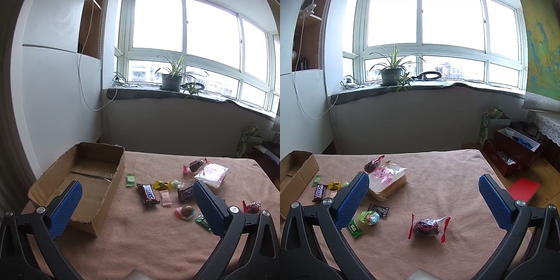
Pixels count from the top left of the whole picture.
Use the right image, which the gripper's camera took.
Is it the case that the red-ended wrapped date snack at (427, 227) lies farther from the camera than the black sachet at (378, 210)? no
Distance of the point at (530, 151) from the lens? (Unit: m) approx. 0.526 m
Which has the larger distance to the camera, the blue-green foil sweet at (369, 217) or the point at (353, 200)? the blue-green foil sweet at (369, 217)
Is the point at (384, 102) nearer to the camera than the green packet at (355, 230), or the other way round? the green packet at (355, 230)
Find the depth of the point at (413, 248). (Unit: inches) approx. 7.1 in
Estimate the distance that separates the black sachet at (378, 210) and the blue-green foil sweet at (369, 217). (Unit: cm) approx. 3.3 cm
